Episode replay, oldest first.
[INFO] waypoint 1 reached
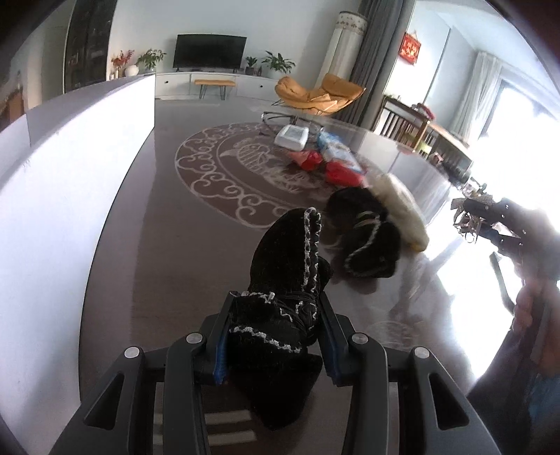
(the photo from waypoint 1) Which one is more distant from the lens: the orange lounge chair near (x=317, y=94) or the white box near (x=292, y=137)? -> The orange lounge chair.
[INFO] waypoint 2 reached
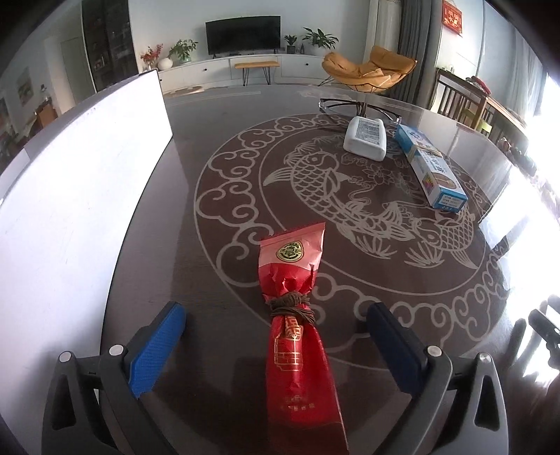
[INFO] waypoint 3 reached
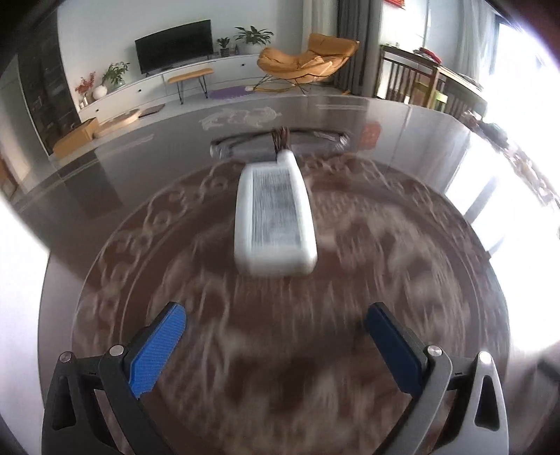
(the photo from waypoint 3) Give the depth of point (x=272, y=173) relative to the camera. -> 6.2 inches.
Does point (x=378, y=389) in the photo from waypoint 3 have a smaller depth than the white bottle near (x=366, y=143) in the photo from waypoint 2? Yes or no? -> Yes.
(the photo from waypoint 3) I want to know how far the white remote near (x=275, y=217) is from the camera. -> 5.2 inches.
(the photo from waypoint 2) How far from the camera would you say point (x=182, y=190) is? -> 7.0 inches.
